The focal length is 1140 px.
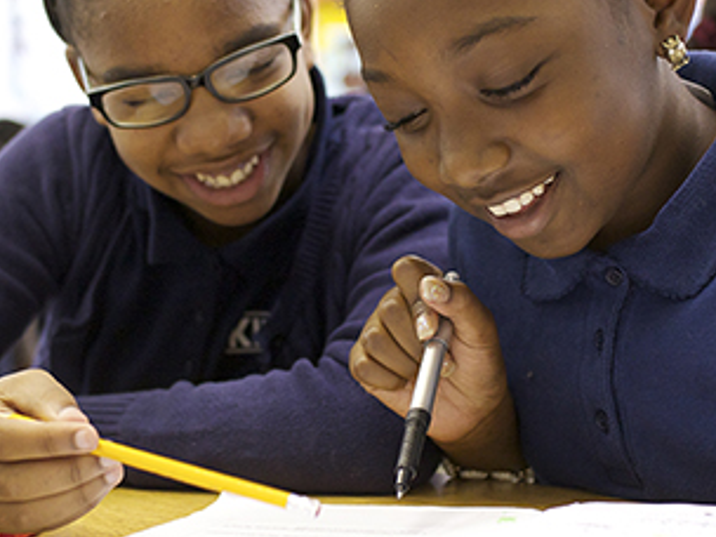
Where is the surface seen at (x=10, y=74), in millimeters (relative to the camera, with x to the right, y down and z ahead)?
(-2086, -1166, 6773)

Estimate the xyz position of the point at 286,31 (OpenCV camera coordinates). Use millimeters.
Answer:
(-74, -242, 1160)

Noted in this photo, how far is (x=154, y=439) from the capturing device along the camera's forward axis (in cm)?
98

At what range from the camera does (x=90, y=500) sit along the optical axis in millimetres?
825

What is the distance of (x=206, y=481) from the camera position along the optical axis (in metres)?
0.76

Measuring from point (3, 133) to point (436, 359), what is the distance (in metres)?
2.78

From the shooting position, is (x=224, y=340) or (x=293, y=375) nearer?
(x=293, y=375)

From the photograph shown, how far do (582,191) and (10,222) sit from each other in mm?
659

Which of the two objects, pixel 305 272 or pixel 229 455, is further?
pixel 305 272

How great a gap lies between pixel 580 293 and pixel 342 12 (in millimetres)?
317

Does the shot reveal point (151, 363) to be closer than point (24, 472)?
No

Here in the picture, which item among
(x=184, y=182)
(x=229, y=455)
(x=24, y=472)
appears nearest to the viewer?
(x=24, y=472)

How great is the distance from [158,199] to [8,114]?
590 cm

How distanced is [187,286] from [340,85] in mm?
6620

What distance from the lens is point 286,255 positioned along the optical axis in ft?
4.14

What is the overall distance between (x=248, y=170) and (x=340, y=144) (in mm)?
150

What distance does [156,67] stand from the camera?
1.09 meters

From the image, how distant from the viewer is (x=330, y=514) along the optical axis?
85 centimetres

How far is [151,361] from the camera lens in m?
1.27

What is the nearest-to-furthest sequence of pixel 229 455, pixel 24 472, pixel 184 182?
pixel 24 472 → pixel 229 455 → pixel 184 182

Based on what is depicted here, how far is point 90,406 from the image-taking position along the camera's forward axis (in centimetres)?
102

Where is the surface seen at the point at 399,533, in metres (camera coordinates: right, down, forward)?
(0.03, 0.18, 0.77)

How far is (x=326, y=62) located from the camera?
762 centimetres
